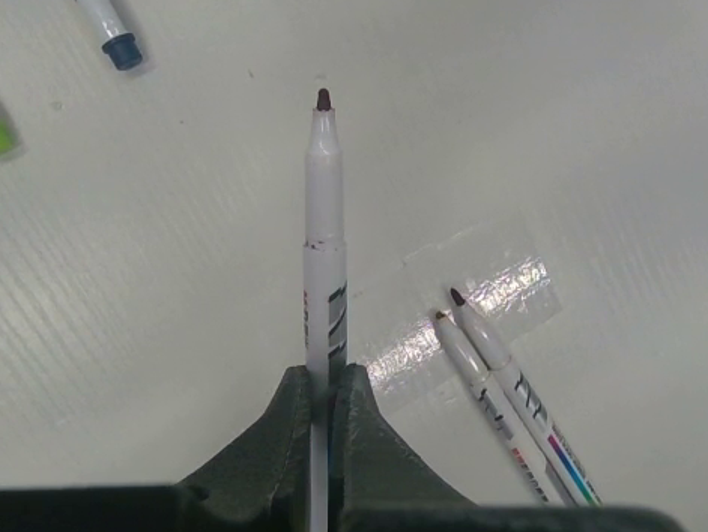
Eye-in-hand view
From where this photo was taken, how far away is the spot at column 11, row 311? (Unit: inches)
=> 7.3 in
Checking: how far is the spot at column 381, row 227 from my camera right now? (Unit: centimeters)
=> 21.1 cm
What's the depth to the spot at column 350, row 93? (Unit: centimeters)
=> 20.3 cm
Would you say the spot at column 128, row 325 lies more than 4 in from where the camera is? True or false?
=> true
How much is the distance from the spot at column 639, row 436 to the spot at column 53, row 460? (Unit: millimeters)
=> 231 mm
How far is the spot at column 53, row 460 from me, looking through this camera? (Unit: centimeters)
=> 19.4 cm
